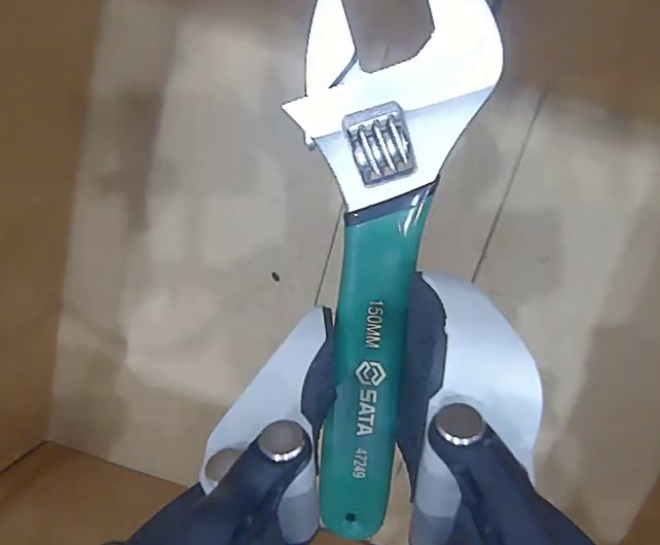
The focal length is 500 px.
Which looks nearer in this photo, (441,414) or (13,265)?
(441,414)

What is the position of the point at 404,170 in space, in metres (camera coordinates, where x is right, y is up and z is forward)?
(0.014, 0.021, 0.102)

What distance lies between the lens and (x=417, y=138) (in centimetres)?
10.0

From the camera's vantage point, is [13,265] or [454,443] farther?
[13,265]

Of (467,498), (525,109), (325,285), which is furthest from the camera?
(325,285)

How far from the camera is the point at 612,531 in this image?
21.2 centimetres

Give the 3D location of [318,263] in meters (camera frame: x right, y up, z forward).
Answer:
(-0.007, 0.003, 0.213)

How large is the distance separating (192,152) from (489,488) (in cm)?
18.6

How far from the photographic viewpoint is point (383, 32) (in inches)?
6.57

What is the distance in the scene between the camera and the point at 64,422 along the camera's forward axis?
0.799 feet

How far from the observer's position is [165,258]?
0.23 m

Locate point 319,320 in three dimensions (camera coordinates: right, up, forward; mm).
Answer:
(-4, -12, 119)

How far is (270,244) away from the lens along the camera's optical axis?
21.5 centimetres

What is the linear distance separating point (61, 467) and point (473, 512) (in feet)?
0.76

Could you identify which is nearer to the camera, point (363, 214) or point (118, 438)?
point (363, 214)

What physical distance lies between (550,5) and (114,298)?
0.680 ft

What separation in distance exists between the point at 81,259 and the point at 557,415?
22.4 centimetres

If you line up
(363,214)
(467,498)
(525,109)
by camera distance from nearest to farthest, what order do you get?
1. (467,498)
2. (363,214)
3. (525,109)

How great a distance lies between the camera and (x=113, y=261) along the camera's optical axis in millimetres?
231

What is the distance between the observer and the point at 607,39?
0.374 feet

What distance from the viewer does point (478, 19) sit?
9.5 centimetres

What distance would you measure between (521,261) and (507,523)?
0.15 m

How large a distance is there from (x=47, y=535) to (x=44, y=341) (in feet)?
0.27
